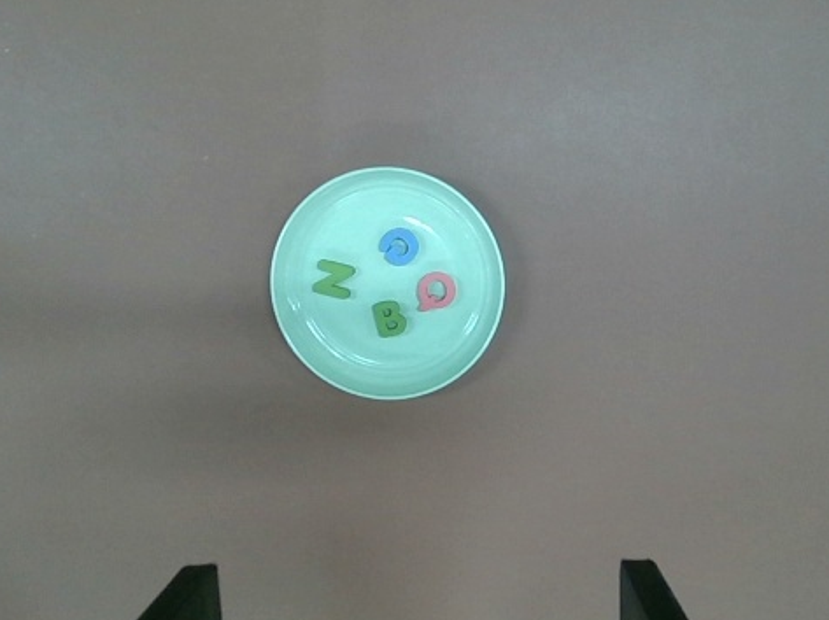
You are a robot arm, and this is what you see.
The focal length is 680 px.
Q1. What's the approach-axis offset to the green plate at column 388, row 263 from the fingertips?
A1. 439 mm.

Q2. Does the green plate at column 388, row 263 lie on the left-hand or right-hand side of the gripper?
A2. Left.

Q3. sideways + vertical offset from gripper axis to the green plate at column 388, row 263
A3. Left 52 mm, up 65 mm.

